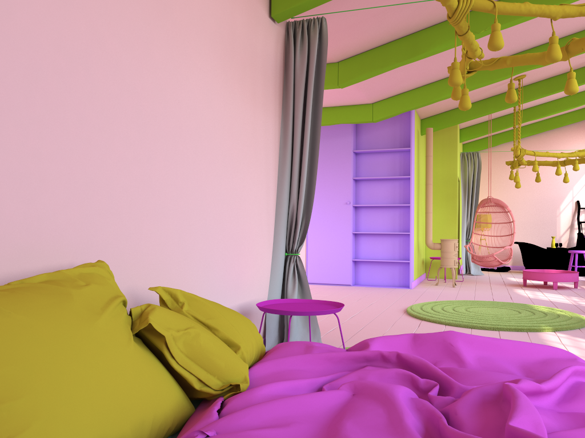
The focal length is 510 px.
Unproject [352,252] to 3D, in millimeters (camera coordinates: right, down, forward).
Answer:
(1029, 475, 8732)

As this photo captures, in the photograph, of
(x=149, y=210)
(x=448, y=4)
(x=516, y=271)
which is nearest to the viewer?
(x=149, y=210)

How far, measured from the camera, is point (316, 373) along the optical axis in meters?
2.03

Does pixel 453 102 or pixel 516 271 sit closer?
pixel 453 102

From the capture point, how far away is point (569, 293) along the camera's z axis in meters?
8.01

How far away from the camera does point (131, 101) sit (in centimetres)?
246

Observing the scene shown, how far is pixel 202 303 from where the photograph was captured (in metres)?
2.35

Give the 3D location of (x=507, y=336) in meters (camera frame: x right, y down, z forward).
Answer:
(1.96, 1.02, 4.62)

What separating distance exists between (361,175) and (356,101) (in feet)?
5.20

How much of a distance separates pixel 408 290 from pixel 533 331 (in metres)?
3.35

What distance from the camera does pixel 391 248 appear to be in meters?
8.73

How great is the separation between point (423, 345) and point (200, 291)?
55.2 inches

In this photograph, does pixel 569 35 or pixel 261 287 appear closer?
pixel 261 287

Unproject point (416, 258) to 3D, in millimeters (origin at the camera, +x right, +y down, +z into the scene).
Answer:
(2219, 594, 9049)

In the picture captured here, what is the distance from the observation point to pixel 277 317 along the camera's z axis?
4.07 metres

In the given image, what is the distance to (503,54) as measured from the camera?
704cm

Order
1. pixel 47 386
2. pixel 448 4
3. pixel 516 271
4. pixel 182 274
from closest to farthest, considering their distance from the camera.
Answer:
pixel 47 386 < pixel 182 274 < pixel 448 4 < pixel 516 271

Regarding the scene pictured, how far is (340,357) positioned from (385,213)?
6879mm

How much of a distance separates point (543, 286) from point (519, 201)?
168 inches

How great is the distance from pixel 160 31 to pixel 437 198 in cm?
852

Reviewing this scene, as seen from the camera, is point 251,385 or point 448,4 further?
point 448,4

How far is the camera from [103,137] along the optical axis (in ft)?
7.48

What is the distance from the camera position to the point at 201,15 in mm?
3070
